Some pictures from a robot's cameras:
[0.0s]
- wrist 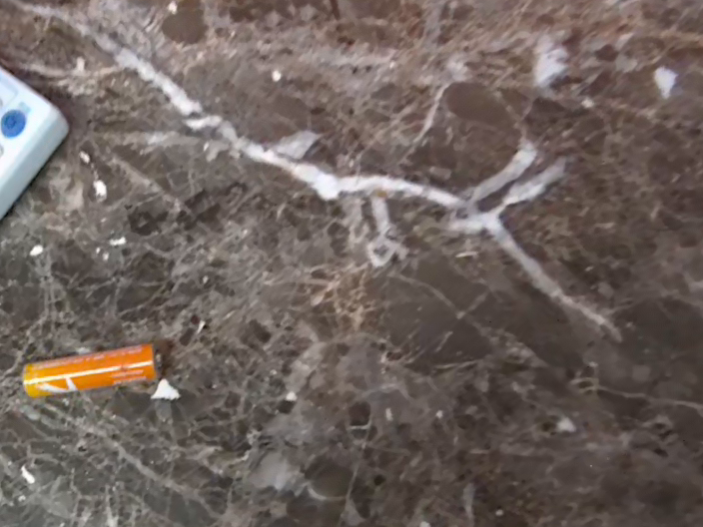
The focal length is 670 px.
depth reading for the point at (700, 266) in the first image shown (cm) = 20.9
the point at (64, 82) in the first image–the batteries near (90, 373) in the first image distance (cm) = 10.4
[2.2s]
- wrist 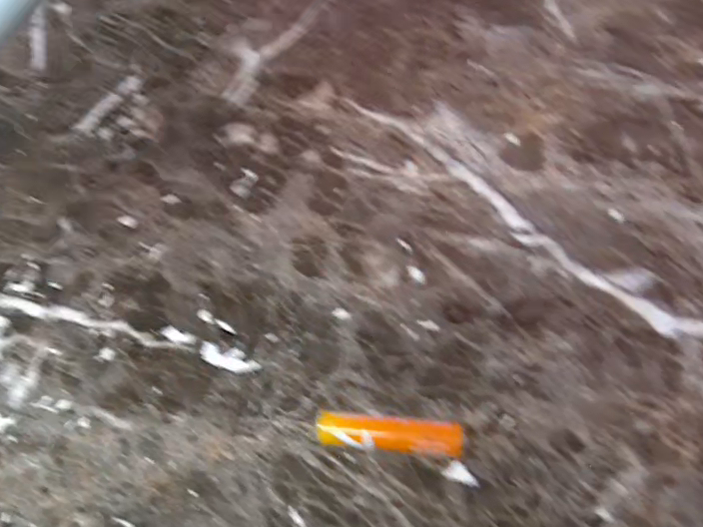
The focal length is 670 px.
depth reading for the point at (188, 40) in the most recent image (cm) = 33.5
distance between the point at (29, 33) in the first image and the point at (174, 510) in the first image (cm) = 17.0
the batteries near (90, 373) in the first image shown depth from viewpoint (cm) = 18.9
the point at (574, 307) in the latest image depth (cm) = 24.2
